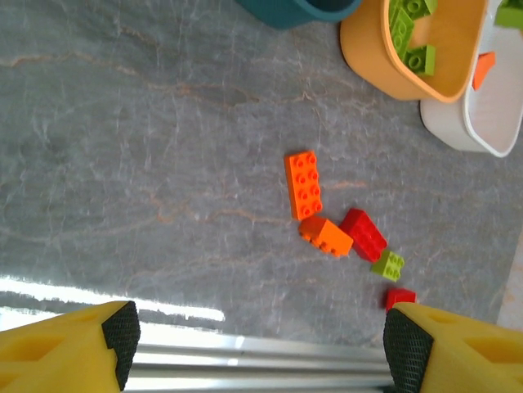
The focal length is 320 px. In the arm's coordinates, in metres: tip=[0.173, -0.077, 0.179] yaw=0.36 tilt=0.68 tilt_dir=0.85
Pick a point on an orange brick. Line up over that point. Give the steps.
Orange brick: pixel (300, 165)
Where the gripper would land: (126, 217)
Error right in the image ≈ 0.156 m
Error up in the image ≈ 0.032 m
Image right, in the arm's axes = (cos(yaw), sin(yaw)) = (cos(0.36), sin(0.36)) = (0.936, 0.352)
Image up, in the arm's axes = (-sin(yaw), cos(yaw)) = (-0.352, 0.936)
Move = error right * image right + error up * image up = 0.156 * (0.936, 0.352) + 0.032 * (-0.352, 0.936) = (0.135, 0.085) m
Goal = tip + move = (0.173, -0.077) + (0.135, 0.085) = (0.308, 0.008) m
Length of the move = sqrt(0.135^2 + 0.085^2) = 0.160 m
Lined up to begin with (within 0.02 m)? 0.160 >= 0.02, so no
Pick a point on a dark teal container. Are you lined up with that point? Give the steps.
Dark teal container: pixel (280, 14)
Where the gripper would land: (126, 217)
Error right in the image ≈ 0.116 m
Error up in the image ≈ 0.152 m
Image right, in the arm's axes = (cos(yaw), sin(yaw)) = (cos(0.36), sin(0.36)) = (0.936, 0.352)
Image up, in the arm's axes = (-sin(yaw), cos(yaw)) = (-0.352, 0.936)
Move = error right * image right + error up * image up = 0.116 * (0.936, 0.352) + 0.152 * (-0.352, 0.936) = (0.055, 0.183) m
Goal = tip + move = (0.173, -0.077) + (0.055, 0.183) = (0.228, 0.106) m
Length of the move = sqrt(0.055^2 + 0.183^2) = 0.191 m
Lined up (within 0.02 m)? 0.191 >= 0.02, so no
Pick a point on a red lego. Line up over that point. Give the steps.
Red lego: pixel (369, 246)
Where the gripper would land: (126, 217)
Error right in the image ≈ 0.254 m
Error up in the image ≈ -0.064 m
Image right, in the arm's axes = (cos(yaw), sin(yaw)) = (cos(0.36), sin(0.36)) = (0.936, 0.352)
Image up, in the arm's axes = (-sin(yaw), cos(yaw)) = (-0.352, 0.936)
Move = error right * image right + error up * image up = 0.254 * (0.936, 0.352) + (-0.064) * (-0.352, 0.936) = (0.260, 0.030) m
Goal = tip + move = (0.173, -0.077) + (0.260, 0.030) = (0.433, -0.047) m
Length of the move = sqrt(0.260^2 + 0.030^2) = 0.262 m
Lined up to begin with (within 0.02 m)? 0.262 >= 0.02, so no
